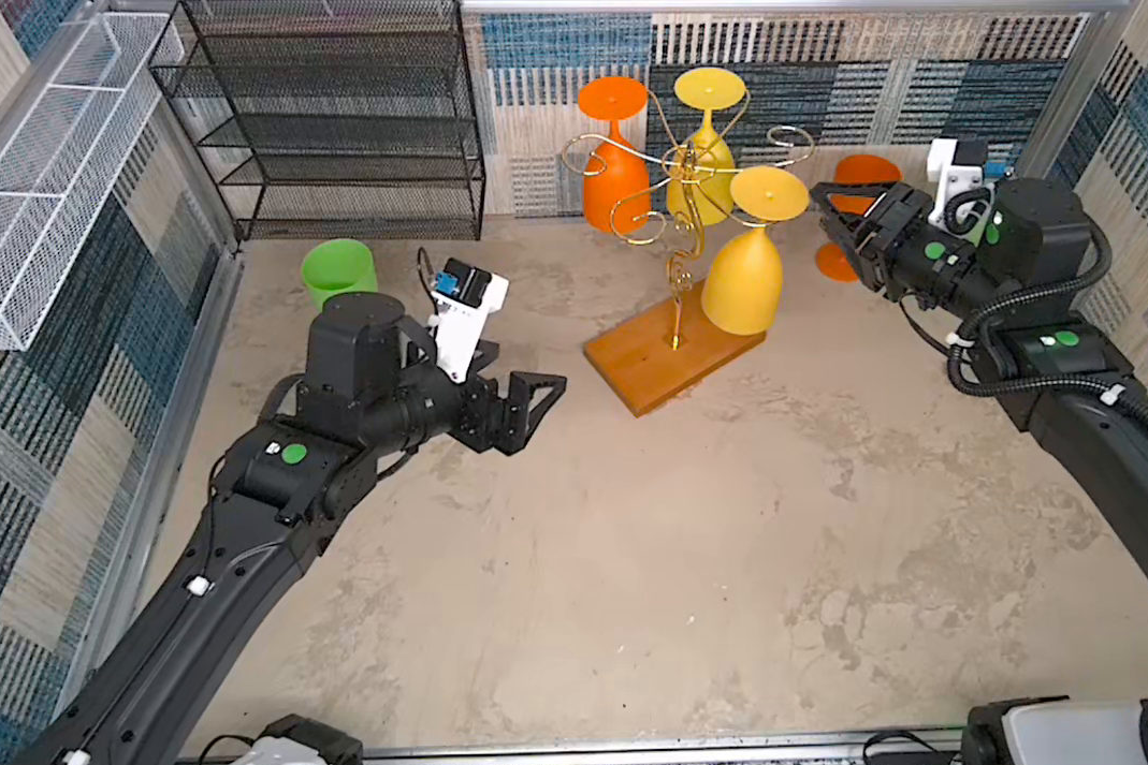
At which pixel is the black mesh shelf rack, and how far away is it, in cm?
(319, 118), 113.0 cm
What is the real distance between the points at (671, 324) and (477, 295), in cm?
45.9
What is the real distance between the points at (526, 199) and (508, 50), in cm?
25.3
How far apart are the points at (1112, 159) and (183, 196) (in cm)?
125.2
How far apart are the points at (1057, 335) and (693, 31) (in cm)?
62.4
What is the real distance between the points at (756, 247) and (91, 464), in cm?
77.1
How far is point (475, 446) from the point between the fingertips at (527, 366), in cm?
11.2
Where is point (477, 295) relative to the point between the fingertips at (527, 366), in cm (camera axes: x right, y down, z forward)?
-3.2, -6.4, -10.3
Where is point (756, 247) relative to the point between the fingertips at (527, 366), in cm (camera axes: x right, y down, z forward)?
22.5, -11.4, 8.0
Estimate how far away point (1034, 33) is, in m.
1.062
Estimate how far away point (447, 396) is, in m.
0.641
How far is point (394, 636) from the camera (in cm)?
84.9
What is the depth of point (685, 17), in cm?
103.7
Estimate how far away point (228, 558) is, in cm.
47.6
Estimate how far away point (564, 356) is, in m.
1.080
